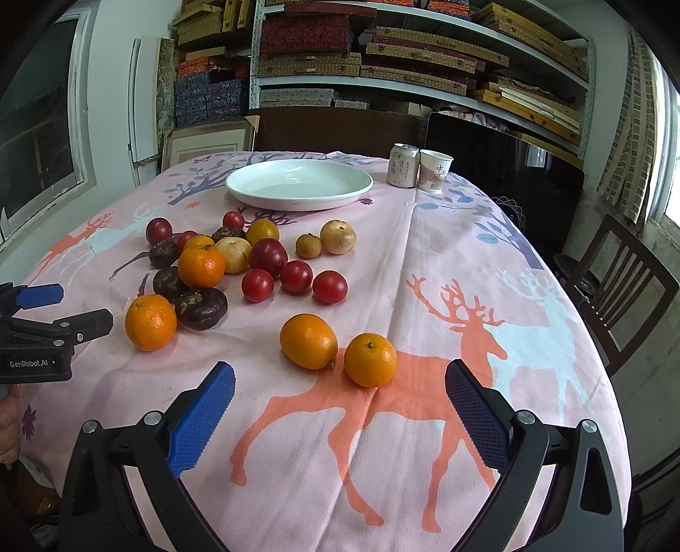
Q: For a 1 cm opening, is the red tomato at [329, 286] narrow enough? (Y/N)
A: N
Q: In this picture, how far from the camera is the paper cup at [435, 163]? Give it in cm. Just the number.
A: 45.6
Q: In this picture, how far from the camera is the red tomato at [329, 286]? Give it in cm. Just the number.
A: 22.0
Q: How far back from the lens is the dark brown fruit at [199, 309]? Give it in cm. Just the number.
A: 18.6
